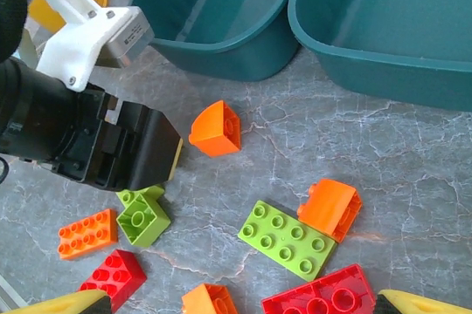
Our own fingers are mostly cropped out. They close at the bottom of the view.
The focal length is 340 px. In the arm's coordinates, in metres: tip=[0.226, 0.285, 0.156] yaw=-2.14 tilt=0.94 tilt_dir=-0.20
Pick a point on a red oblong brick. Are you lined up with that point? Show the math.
Red oblong brick: at (320, 306)
Where the gripper would land, going straight down: (337, 313)
Error right in the image ≈ -0.011 m
Error up in the image ≈ 0.004 m
Image right, in the arm's axes = (cos(yaw), sin(yaw)) = (cos(-2.14), sin(-2.14)) = (-0.539, -0.842)
Image up, in the arm's axes = (-sin(yaw), cos(yaw)) = (0.842, -0.539)
Move = error right × image right + error up × image up = -0.011 × (-0.539, -0.842) + 0.004 × (0.842, -0.539) = (0.009, 0.007) m
New position = tip + move = (0.226, 0.285) + (0.009, 0.007) = (0.235, 0.292) m
Distance to move = √(0.009² + 0.007²) = 0.011 m
Lined up (within 0.02 m)? 0.011 < 0.02, so yes
